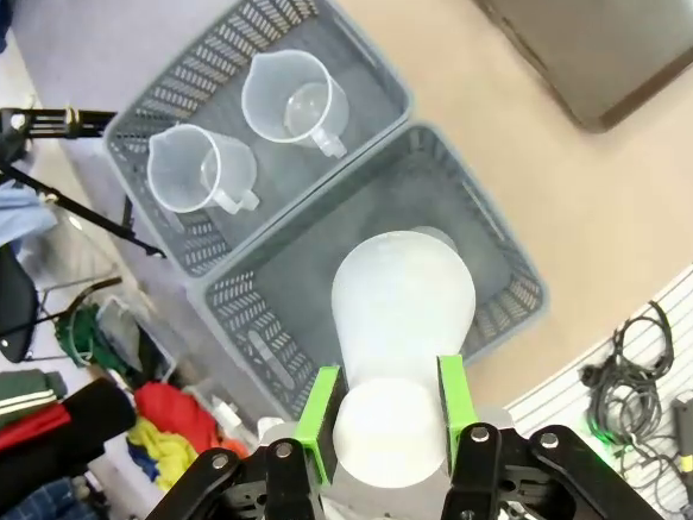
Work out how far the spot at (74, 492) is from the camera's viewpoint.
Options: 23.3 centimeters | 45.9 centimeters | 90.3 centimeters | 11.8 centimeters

90.3 centimeters

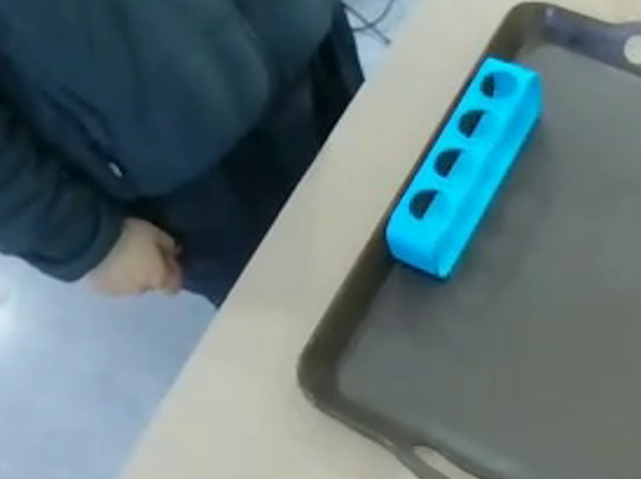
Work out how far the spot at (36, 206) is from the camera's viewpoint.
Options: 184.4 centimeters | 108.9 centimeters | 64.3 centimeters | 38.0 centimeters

64.3 centimeters

